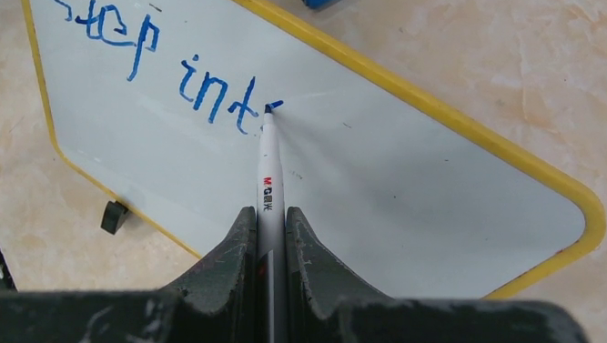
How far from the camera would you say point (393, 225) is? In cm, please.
18.9

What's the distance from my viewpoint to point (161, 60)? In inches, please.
7.6

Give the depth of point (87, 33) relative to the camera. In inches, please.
8.1

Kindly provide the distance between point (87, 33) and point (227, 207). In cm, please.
12.6

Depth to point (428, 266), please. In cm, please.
19.4

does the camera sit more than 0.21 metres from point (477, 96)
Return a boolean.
true

